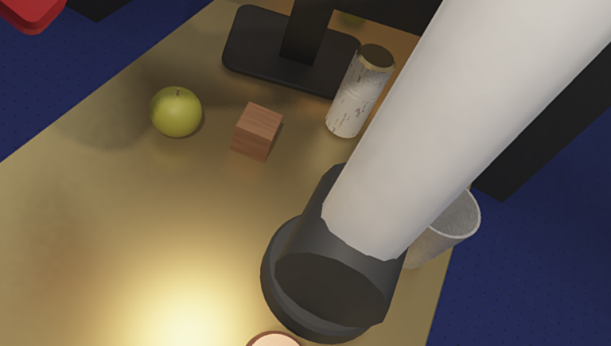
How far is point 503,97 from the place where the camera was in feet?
0.821

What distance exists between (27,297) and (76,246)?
64 millimetres

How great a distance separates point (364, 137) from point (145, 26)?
6.139 feet

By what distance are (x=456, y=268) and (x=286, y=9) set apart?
1.207m

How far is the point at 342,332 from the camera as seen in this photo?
0.467m

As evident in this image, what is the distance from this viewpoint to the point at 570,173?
2196mm

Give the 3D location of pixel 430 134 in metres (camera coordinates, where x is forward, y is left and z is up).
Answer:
(0.285, -0.076, 0.023)

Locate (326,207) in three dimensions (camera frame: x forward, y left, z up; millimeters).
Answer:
(412, -19, -30)

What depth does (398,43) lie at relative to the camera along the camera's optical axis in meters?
0.862

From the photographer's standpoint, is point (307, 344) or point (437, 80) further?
point (307, 344)

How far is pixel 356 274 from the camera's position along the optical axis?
0.386m

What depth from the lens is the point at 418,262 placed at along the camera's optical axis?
55.5 centimetres

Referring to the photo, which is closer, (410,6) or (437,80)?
(437,80)

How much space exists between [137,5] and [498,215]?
1767 mm

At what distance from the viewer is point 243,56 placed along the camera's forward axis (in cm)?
70.7

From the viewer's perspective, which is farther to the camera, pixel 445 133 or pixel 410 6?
pixel 410 6

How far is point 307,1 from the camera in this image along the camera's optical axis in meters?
0.652

